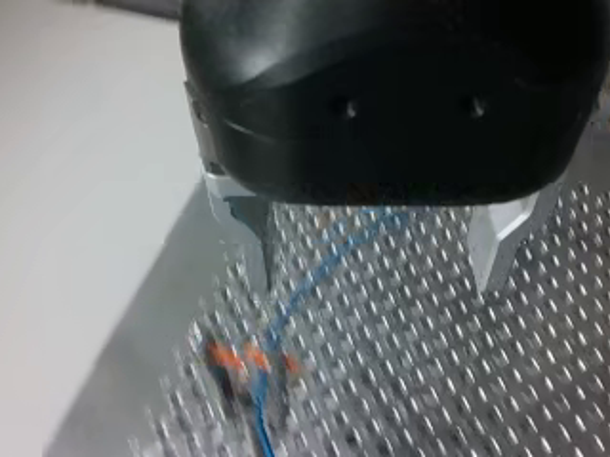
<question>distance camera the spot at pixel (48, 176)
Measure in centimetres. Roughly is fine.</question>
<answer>49 centimetres</answer>
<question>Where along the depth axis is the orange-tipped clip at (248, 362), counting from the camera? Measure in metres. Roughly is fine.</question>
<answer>0.38 metres</answer>
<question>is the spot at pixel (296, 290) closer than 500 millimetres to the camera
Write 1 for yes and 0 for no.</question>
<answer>1</answer>
